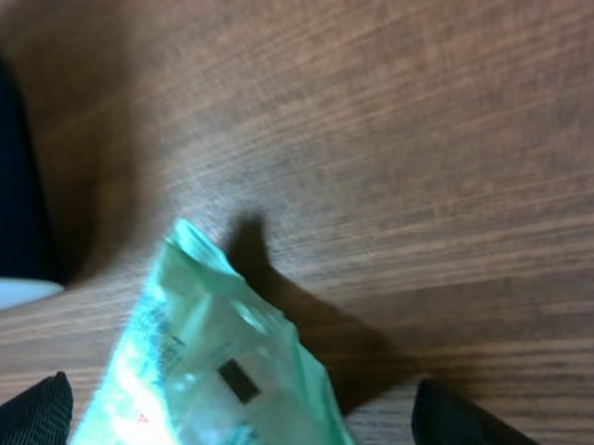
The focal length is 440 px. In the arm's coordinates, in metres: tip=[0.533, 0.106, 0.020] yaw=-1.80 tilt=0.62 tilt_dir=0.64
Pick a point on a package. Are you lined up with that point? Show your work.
Package: at (214, 408)
Where the gripper would land if lowered vertically: (241, 398)
Gap right in the picture ≈ 0.001 m
Gap up in the picture ≈ 0.002 m
Picture right, in the arm's axes = (cos(yaw), sin(yaw)) = (cos(-1.80), sin(-1.80)) = (-0.227, -0.974)
Picture up, in the arm's axes = (-sin(yaw), cos(yaw)) = (0.974, -0.227)
Move = gap right × picture right + gap up × picture up = 0.001 × (-0.227, -0.974) + 0.002 × (0.974, -0.227) = (0.002, -0.001) m
Goal = tip + move = (0.533, 0.106) + (0.002, -0.001) = (0.535, 0.105) m
Distance to move = √(0.002² + (-0.001)²) = 0.002 m
Lined up (within 0.02 m)? 0.002 < 0.02, so yes
